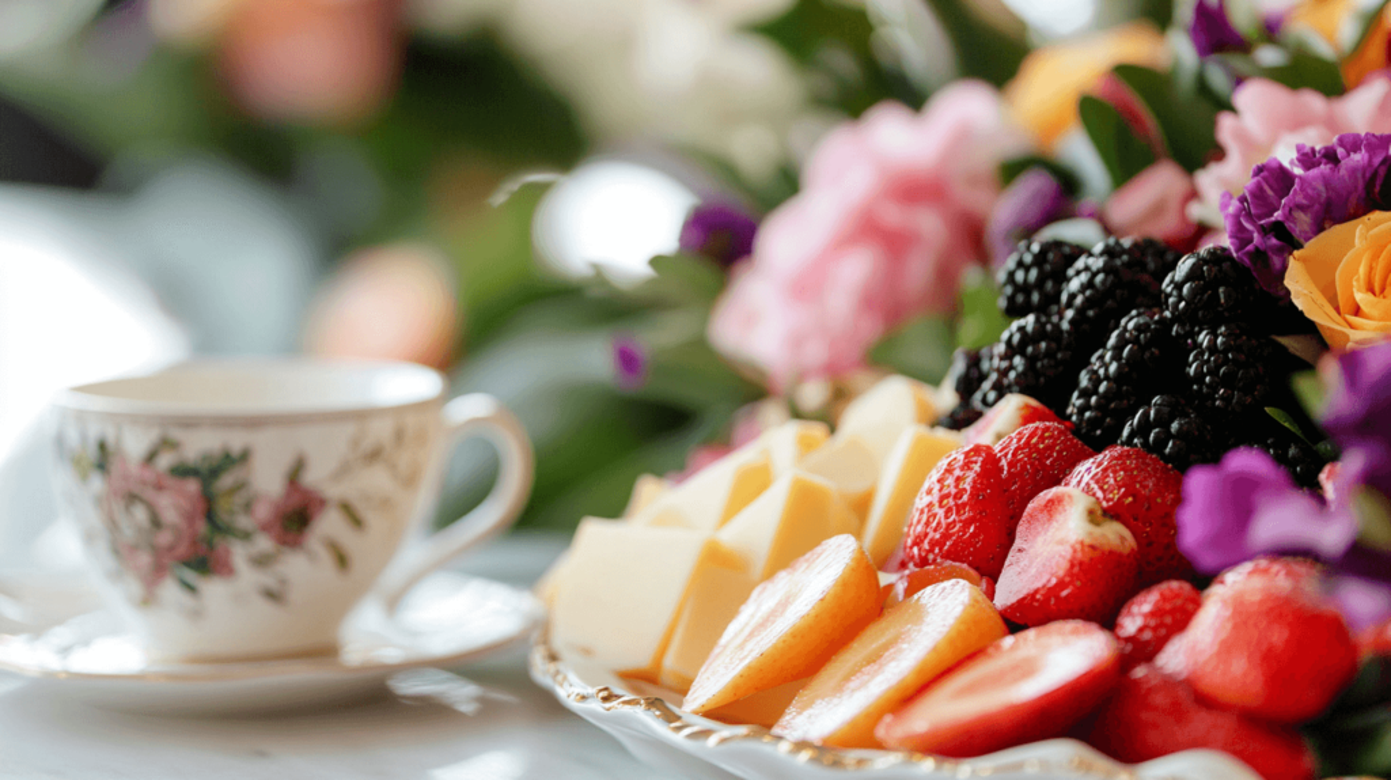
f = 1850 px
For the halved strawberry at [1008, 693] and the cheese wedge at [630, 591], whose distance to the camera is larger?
cheese wedge

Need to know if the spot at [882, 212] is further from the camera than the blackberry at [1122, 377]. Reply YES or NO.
YES

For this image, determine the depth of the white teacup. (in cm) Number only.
37.8

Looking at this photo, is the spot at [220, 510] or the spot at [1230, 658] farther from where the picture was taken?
spot at [220, 510]

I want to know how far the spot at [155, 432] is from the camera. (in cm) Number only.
37.0

